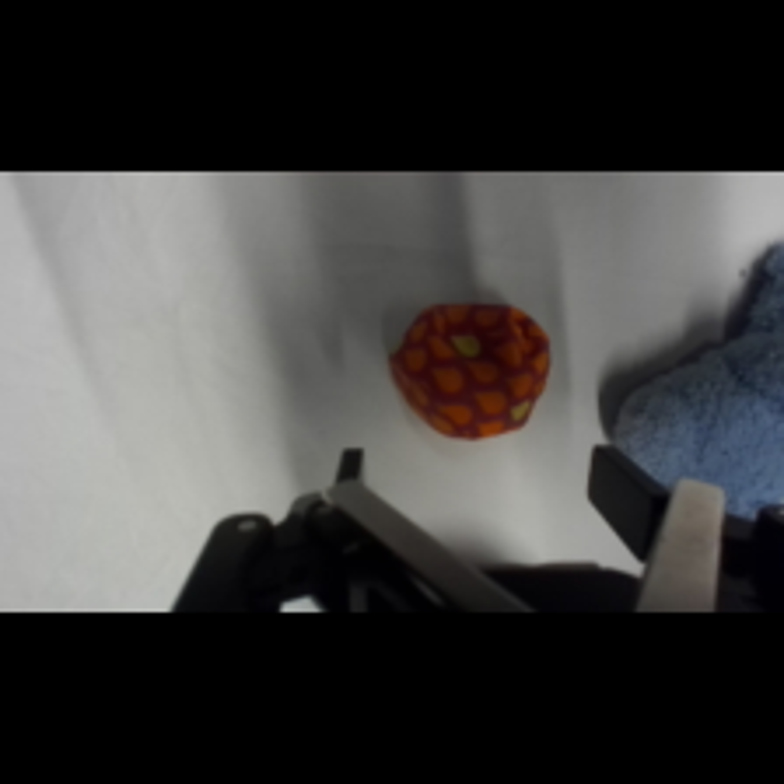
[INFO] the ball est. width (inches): 2.6
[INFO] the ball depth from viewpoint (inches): 6.9
